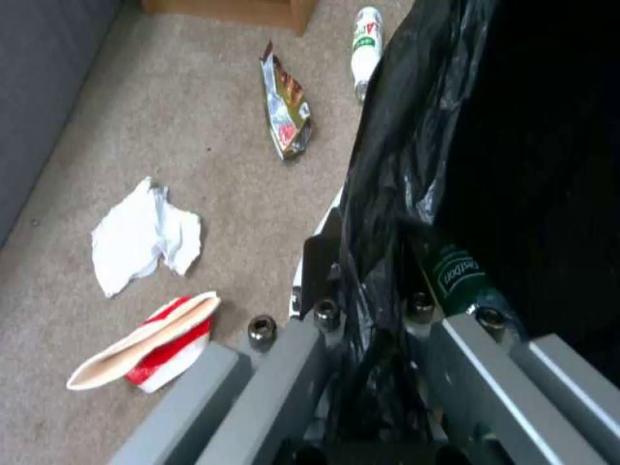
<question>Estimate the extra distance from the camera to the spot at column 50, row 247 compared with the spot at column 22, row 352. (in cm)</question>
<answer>~7 cm</answer>
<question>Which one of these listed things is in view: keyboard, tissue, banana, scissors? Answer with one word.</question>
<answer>Tissue</answer>
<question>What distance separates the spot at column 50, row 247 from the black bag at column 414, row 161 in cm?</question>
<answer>~58 cm</answer>
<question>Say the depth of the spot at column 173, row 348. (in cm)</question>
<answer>~37 cm</answer>
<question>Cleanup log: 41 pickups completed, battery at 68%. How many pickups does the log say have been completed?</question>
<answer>41 pickups</answer>
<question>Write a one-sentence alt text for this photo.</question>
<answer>A gripper holds the edge of a black plastic bag above a carpet scattered with litter.</answer>
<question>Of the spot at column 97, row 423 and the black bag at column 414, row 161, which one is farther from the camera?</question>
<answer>the spot at column 97, row 423</answer>
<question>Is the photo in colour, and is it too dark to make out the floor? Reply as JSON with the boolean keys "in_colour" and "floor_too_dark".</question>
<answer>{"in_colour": true, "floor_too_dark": false}</answer>
